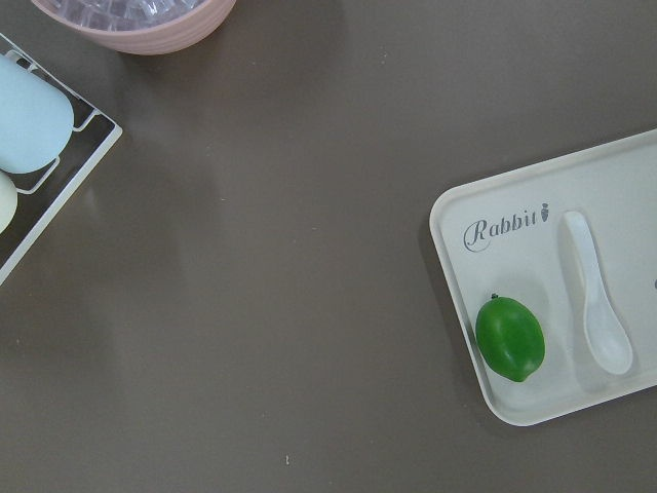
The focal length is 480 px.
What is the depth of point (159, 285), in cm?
43.7
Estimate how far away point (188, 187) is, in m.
0.448
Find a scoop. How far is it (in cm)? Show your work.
Pixel: (610, 346)
Endpoints: (563, 216), (619, 374)
Apparent size = sqrt((619 - 563)**2 + (374 - 216)**2) = 168 px
Real size ~ 14.8 cm
Distance = focal length * real size / apparent size = 480 * 14.8 / 168 = 42.3 cm
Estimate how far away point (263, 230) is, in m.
0.444
